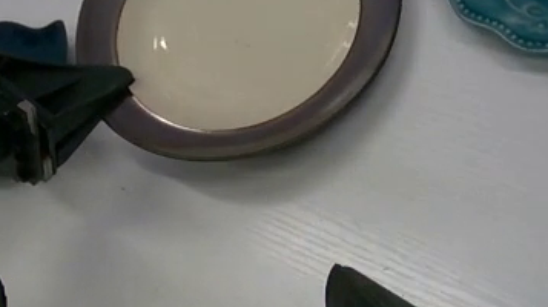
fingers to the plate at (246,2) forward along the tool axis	312 mm
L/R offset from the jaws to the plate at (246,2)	Right 51 mm
